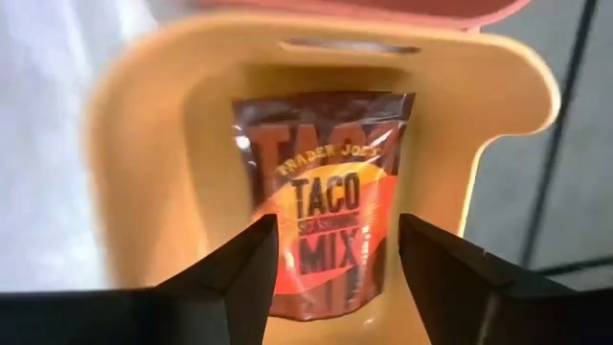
Input: How far forward, along the gripper's axis, is the orange-brown foil packet near [318, 138] from the tips of the jaws in inches? Format: JSON
Output: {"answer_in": 1.5}
Input: How far forward, along the gripper's axis, is the salmon bin near [165, 178] from the tips of the jaws in inches? Format: JSON
Output: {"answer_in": 0.7}
Input: Which way is the salmon bin near [165, 178] from the gripper, left or right? Format: JSON
Output: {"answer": "left"}
Input: How far should you strafe to line up with the orange-brown foil packet near [318, 138] in inches? Format: JSON Use signs: + is right.
Output: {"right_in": -0.3}
